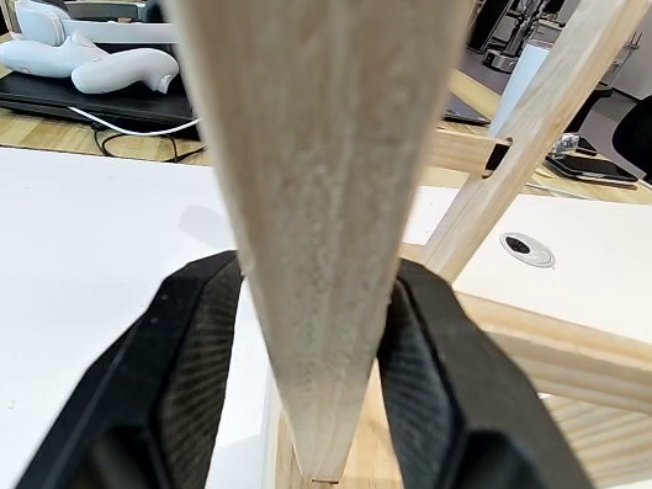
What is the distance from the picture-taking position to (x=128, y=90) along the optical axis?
0.495 m

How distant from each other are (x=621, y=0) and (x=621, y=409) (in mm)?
164

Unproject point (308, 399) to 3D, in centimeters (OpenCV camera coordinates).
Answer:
(-0.4, 3.8, 9.0)

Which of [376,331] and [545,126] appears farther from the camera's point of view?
[545,126]

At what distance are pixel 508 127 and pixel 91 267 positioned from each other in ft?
0.973

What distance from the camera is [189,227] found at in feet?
1.106

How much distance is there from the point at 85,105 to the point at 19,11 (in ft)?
0.493

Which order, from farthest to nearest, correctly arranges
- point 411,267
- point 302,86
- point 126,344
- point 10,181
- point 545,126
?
1. point 10,181
2. point 545,126
3. point 411,267
4. point 126,344
5. point 302,86

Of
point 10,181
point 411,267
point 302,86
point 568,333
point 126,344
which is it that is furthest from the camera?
point 10,181

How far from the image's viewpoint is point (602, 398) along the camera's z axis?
11.6 centimetres

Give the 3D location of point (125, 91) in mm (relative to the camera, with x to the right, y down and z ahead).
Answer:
(-267, -203, 491)

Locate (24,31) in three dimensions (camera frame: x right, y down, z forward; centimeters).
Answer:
(-37.5, -26.5, 44.8)

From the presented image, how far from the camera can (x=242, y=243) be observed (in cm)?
5.5

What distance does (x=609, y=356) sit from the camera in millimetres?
108

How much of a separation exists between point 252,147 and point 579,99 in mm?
198

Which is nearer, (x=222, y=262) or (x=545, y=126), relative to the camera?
(x=222, y=262)

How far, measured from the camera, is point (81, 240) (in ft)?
0.959

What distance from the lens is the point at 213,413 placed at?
0.244ft

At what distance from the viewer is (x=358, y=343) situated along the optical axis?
2.80 inches

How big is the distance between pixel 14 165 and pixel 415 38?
1.452ft

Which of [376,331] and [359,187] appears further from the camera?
[376,331]

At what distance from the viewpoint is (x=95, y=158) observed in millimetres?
391

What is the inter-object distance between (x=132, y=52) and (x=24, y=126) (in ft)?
0.519
